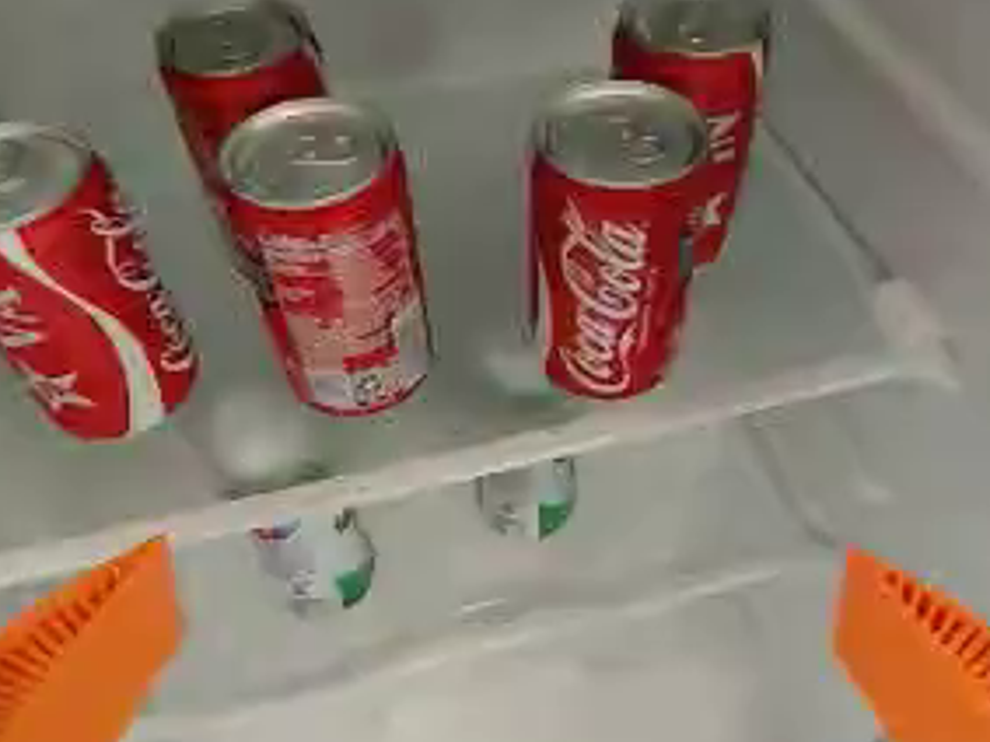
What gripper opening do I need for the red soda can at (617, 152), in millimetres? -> Close to 50mm.
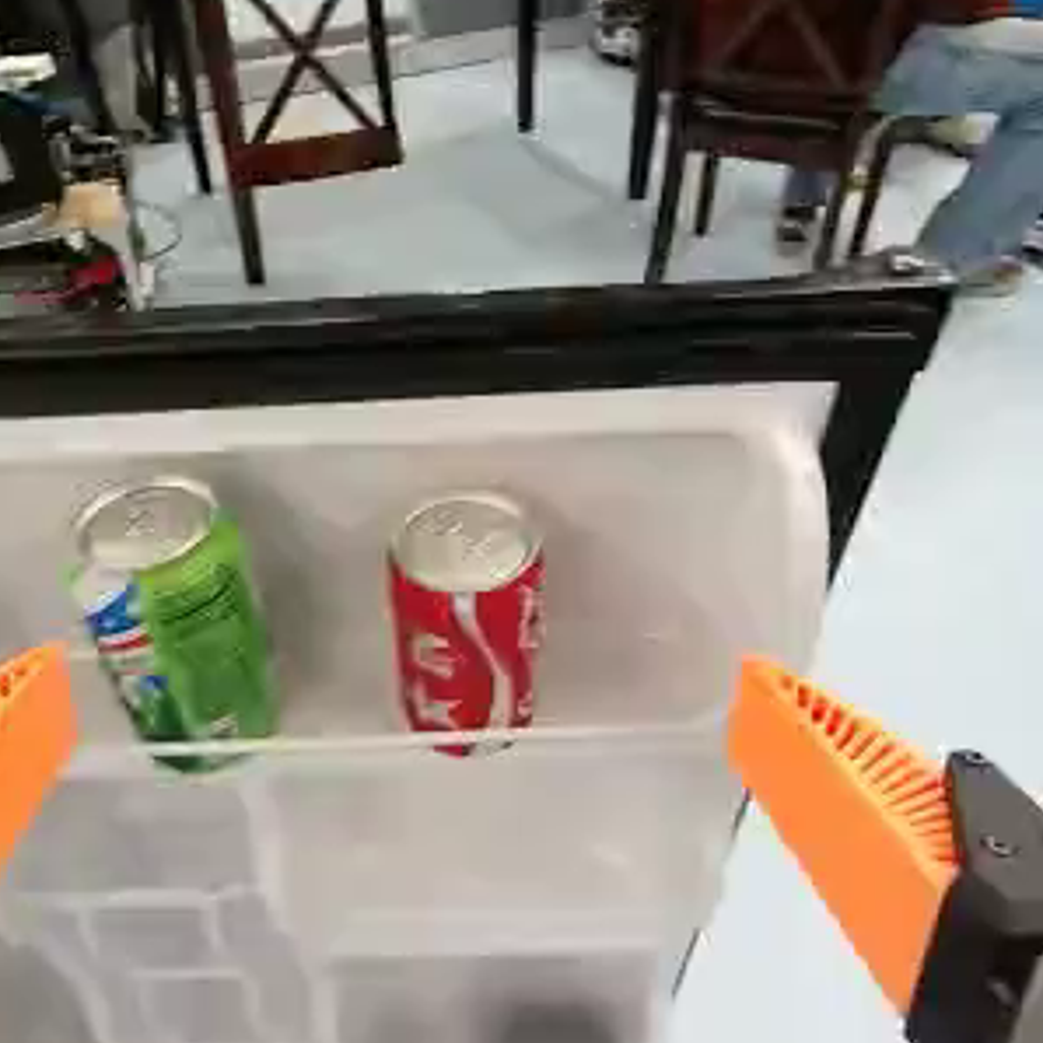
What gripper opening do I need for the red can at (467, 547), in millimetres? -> Close to 54mm.
